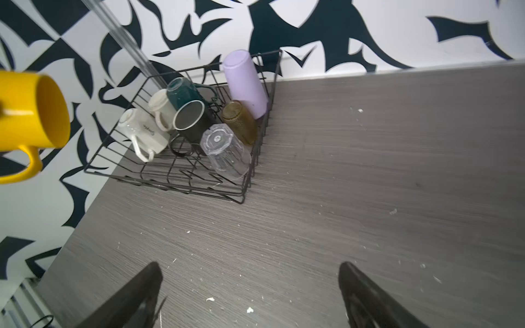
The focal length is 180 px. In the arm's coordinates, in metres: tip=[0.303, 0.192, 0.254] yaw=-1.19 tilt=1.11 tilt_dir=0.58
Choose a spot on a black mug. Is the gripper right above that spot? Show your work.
Black mug: pixel (192, 120)
Where the gripper would land: (315, 291)
Gap right in the picture ≈ -0.181 m
Gap up in the picture ≈ 0.277 m
Picture right, in the arm's axes = (cos(yaw), sin(yaw)) = (cos(-1.19), sin(-1.19)) = (0.372, -0.928)
Picture up, in the arm's axes = (-sin(yaw), cos(yaw)) = (0.928, 0.372)
Move = gap right × picture right + gap up × picture up = -0.181 × (0.372, -0.928) + 0.277 × (0.928, 0.372) = (0.190, 0.271) m
Goal = tip + move = (0.303, 0.192) + (0.190, 0.271) = (0.493, 0.463) m
Length of the move = √(0.190² + 0.271²) = 0.331 m
Lined up (within 0.02 m)? 0.331 ≥ 0.02, so no
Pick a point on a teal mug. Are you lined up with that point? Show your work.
Teal mug: pixel (181, 90)
Where the gripper would land: (315, 291)
Gap right in the picture ≈ -0.223 m
Gap up in the picture ≈ 0.374 m
Picture right, in the arm's axes = (cos(yaw), sin(yaw)) = (cos(-1.19), sin(-1.19)) = (0.372, -0.928)
Picture up, in the arm's axes = (-sin(yaw), cos(yaw)) = (0.928, 0.372)
Move = gap right × picture right + gap up × picture up = -0.223 × (0.372, -0.928) + 0.374 × (0.928, 0.372) = (0.264, 0.346) m
Goal = tip + move = (0.303, 0.192) + (0.264, 0.346) = (0.567, 0.538) m
Length of the move = √(0.264² + 0.346²) = 0.435 m
Lined up (within 0.02 m)? 0.435 ≥ 0.02, so no
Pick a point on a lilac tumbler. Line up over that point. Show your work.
Lilac tumbler: pixel (247, 90)
Where the gripper would land: (315, 291)
Gap right in the picture ≈ -0.069 m
Gap up in the picture ≈ 0.343 m
Picture right, in the arm's axes = (cos(yaw), sin(yaw)) = (cos(-1.19), sin(-1.19)) = (0.372, -0.928)
Picture up, in the arm's axes = (-sin(yaw), cos(yaw)) = (0.928, 0.372)
Move = gap right × picture right + gap up × picture up = -0.069 × (0.372, -0.928) + 0.343 × (0.928, 0.372) = (0.293, 0.192) m
Goal = tip + move = (0.303, 0.192) + (0.293, 0.192) = (0.596, 0.384) m
Length of the move = √(0.293² + 0.192²) = 0.350 m
Lined up already (within 0.02 m)? 0.350 ≥ 0.02, so no
